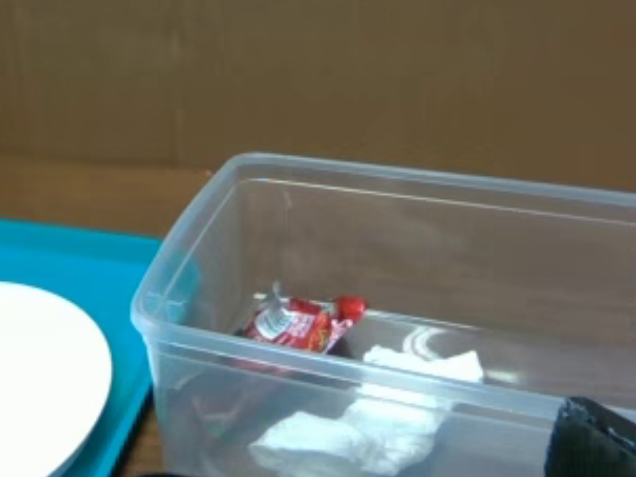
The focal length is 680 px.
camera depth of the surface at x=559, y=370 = 41cm
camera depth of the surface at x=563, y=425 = 10cm
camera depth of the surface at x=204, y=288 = 35cm
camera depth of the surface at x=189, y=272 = 33cm
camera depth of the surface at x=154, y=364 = 28cm
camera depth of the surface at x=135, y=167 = 63cm
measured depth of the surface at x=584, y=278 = 41cm
